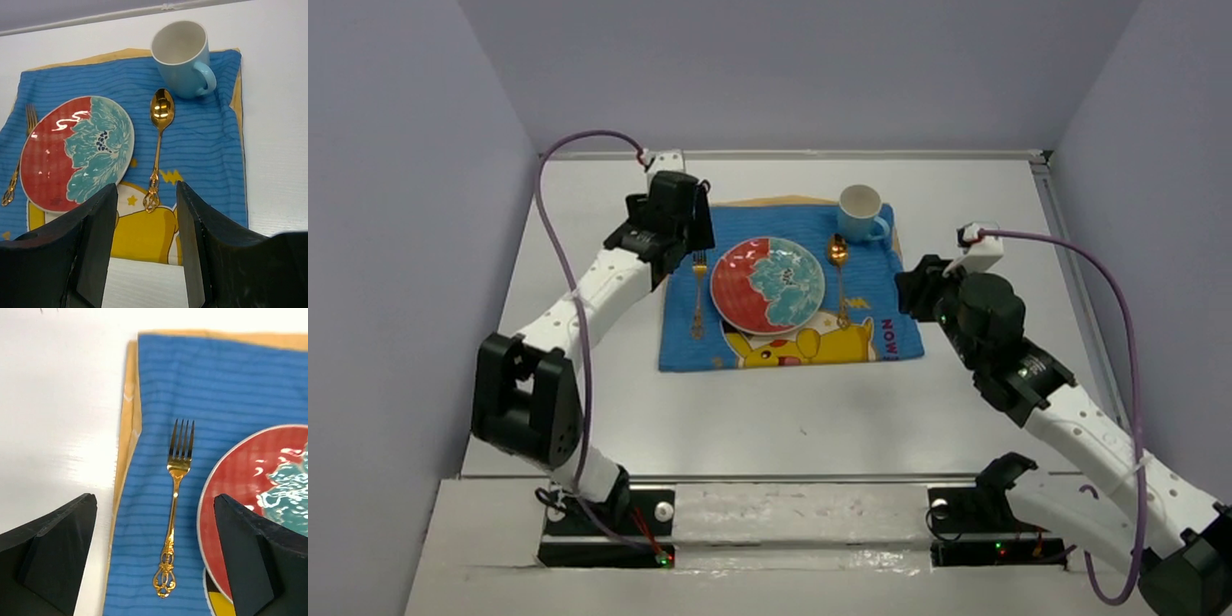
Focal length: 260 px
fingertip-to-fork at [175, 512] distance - 0.148 meters
